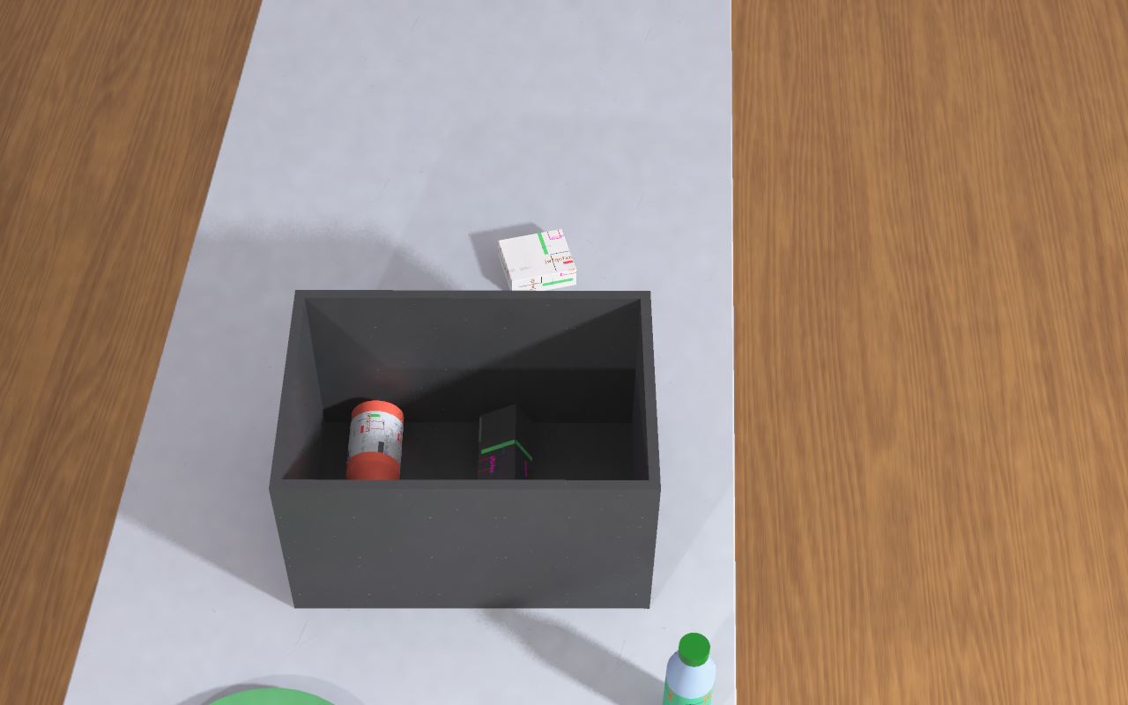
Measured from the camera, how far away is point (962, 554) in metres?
2.78

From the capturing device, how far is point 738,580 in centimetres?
274.0

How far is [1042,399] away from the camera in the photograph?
2992mm

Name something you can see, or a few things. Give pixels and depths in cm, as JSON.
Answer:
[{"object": "box", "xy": [537, 262], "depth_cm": 206.6}]

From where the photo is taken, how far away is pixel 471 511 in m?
1.64

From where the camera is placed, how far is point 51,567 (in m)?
2.74

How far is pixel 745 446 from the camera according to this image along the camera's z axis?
291.8 centimetres

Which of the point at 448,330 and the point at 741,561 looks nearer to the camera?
the point at 448,330

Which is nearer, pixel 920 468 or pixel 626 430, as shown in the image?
pixel 626 430

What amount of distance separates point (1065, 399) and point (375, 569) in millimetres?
1690

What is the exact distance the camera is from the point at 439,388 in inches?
74.23

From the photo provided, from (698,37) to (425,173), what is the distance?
0.47 metres

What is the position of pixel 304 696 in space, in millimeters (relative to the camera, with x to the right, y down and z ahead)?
(-264, 350, 1688)

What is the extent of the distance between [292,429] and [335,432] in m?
0.24

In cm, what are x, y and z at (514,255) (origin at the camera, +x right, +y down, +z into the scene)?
(-6.2, -12.2, 207.4)

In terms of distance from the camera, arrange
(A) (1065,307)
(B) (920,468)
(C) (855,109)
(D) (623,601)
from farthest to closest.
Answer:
(C) (855,109)
(A) (1065,307)
(B) (920,468)
(D) (623,601)

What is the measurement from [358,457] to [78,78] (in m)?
2.00

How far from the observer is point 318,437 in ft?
6.16
